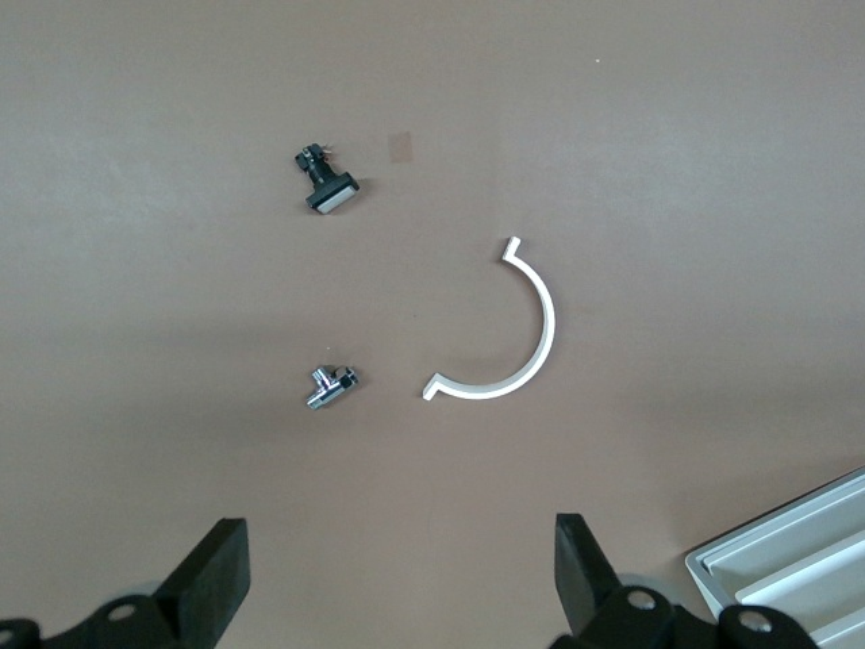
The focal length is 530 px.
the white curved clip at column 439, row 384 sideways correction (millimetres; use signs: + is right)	+13
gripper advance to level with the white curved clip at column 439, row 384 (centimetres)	39.3
